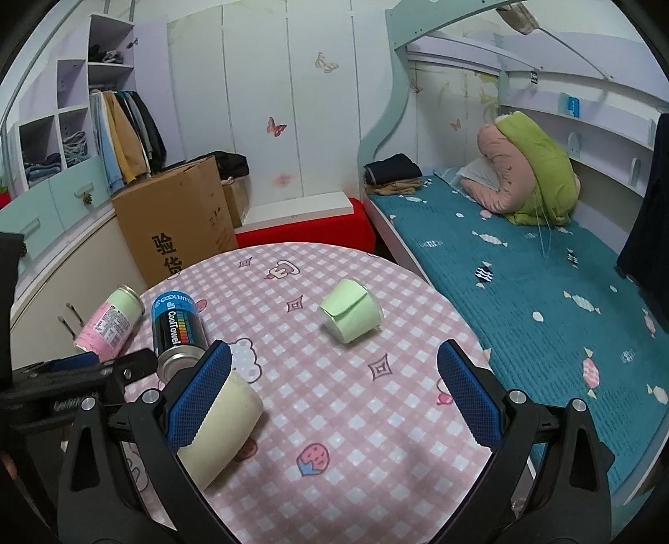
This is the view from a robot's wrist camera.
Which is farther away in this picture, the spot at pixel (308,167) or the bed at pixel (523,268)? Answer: Farther: the spot at pixel (308,167)
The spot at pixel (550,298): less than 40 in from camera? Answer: yes
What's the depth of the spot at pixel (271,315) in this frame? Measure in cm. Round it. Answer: I'd say 32 cm.
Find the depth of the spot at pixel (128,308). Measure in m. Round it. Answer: Roughly 0.29 m.
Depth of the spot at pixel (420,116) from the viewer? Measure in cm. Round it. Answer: The spot at pixel (420,116) sits about 143 cm away.
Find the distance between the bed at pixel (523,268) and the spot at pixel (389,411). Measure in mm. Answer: Straight line: 876 mm.
